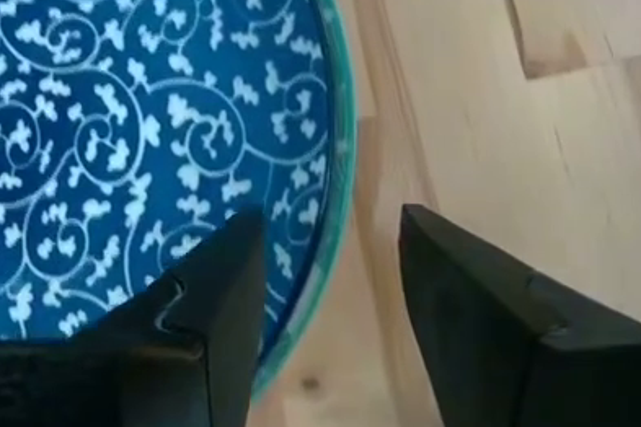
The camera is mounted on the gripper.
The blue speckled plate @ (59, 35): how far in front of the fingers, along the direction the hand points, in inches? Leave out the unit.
2.9
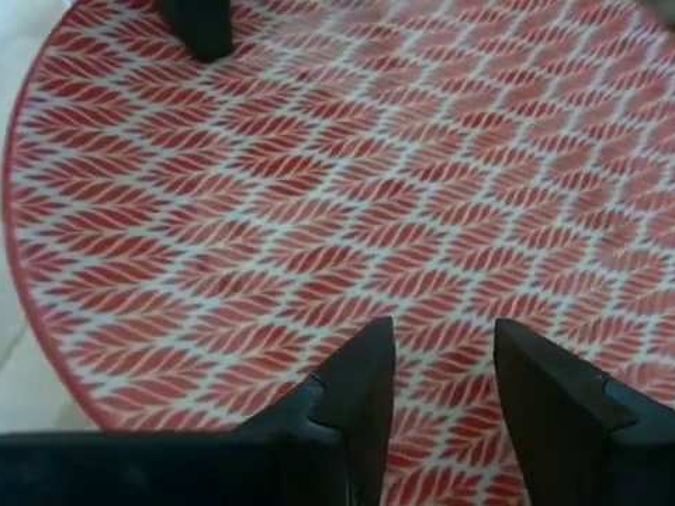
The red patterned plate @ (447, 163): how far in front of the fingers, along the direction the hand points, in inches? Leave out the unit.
1.7
